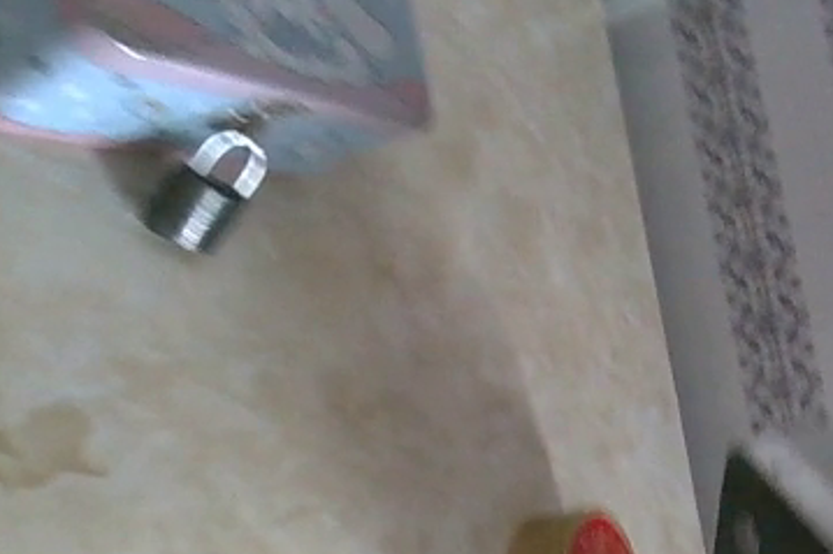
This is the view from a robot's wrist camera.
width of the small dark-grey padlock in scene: 27 mm
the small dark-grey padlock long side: 49 mm
